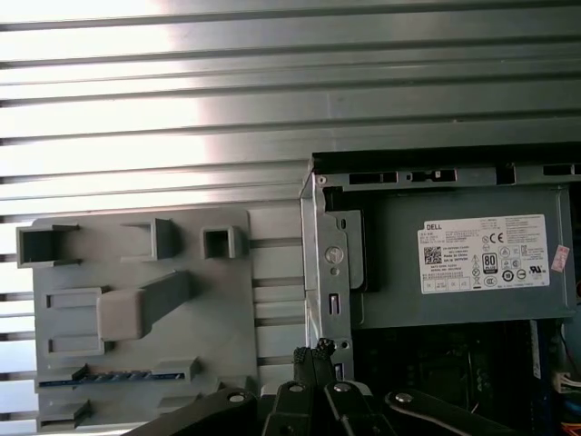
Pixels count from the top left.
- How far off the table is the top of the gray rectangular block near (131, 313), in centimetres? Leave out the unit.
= 14.5
